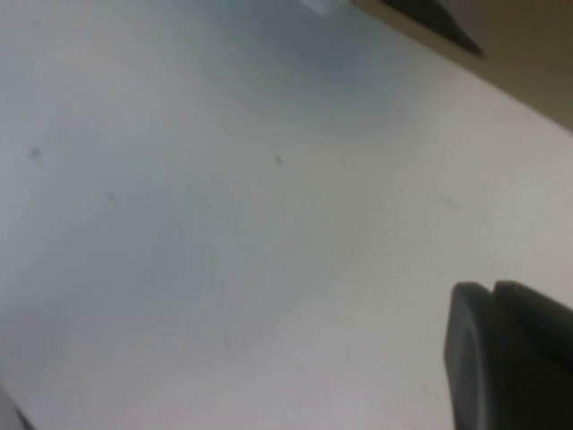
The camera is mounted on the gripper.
### How far off is the surface at [459, 333] from whoever took this picture?
I'd estimate 10.6 centimetres.

### Quick one: the surface at [400, 275] nearer the lens than the surface at [523, 313]? Reply YES or NO.
NO

### How far away from the viewer does the surface at [473, 157] sit?
36.9 centimetres.

### What's the depth of the surface at [390, 412] in this frame?
The depth is 33.0 centimetres.

### What depth does the camera see the surface at [372, 102] at?
39.5 centimetres, roughly.

